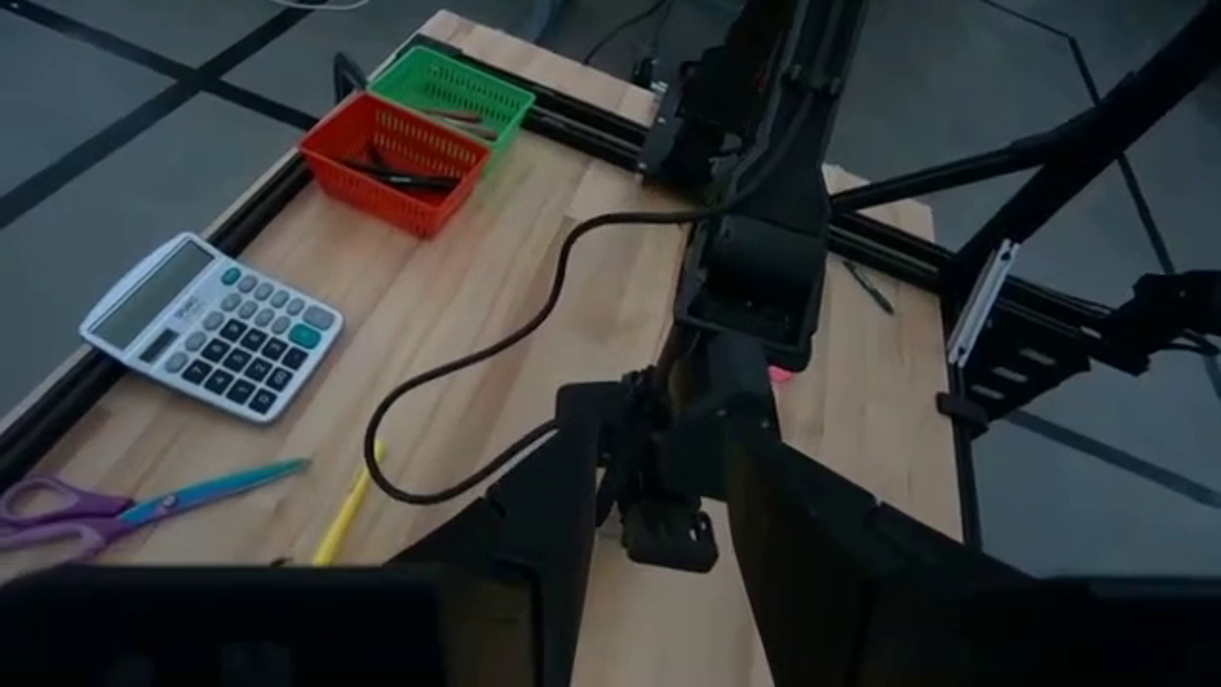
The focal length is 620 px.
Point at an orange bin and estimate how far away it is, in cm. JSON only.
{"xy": [371, 124], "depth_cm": 65.0}
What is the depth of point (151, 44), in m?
1.862
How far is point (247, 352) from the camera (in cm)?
48.3
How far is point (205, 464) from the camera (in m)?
0.445
